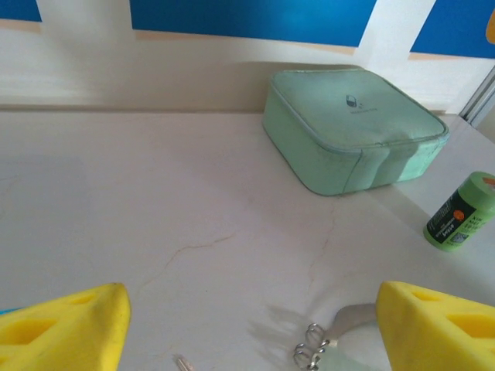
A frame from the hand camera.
side-to-side offset of the green cylinder from fingertips
A rough figure will do. Tell me briefly.
Approximately 27 cm right.

How far past the fingertips, in the pointing direction, is the green cylinder? A rough figure will do. Tell me briefly.
The green cylinder: 25 cm.

